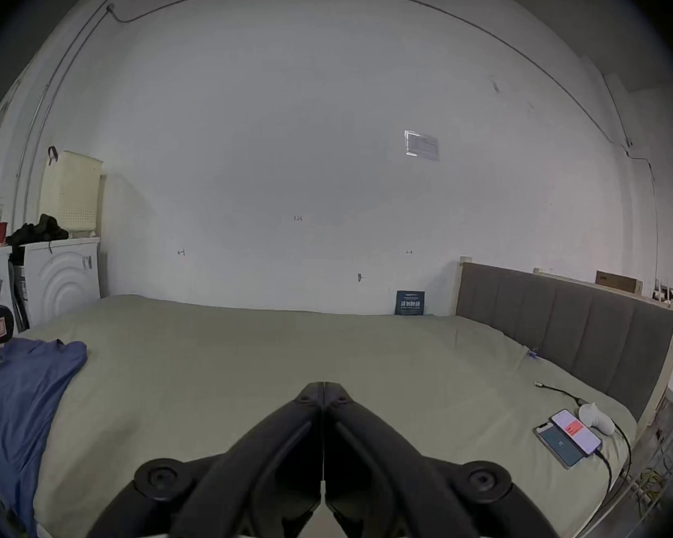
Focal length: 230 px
nearer of pixel x=426, y=357 and pixel x=203, y=207 ... pixel x=426, y=357
camera-to-pixel x=474, y=346 distance (mm) ... 740
range to pixel x=522, y=187 (mm) ... 1284
range pixel x=474, y=346 to pixel x=380, y=379 (mm) ... 448
pixel x=314, y=380 distance from pixel x=203, y=207 (mm) ... 1040
more distant: pixel x=411, y=352 or pixel x=380, y=379 ... pixel x=411, y=352
pixel x=314, y=380 depth (mm) ... 524
